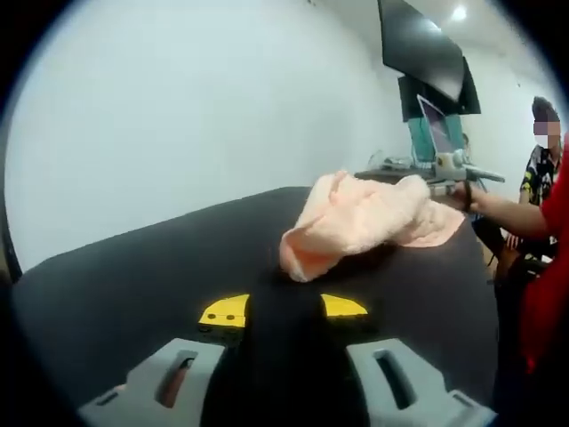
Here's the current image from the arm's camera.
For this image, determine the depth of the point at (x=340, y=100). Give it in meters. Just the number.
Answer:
0.982
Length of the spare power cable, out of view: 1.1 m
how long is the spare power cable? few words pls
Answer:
1.1 m long
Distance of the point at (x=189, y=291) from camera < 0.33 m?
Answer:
yes
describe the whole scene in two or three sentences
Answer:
A gripper with yellow-tipped jaws faces a black work surface with a crumpled pale peach cloth on it. A plain white wall is behind. On the right there are people, a laptop and a wall-mounted or raised screen.
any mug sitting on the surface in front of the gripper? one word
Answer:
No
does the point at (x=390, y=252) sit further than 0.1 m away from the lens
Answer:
yes
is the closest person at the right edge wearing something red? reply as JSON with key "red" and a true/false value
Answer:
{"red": true}
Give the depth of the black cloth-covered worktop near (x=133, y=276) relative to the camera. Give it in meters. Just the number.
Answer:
0.177
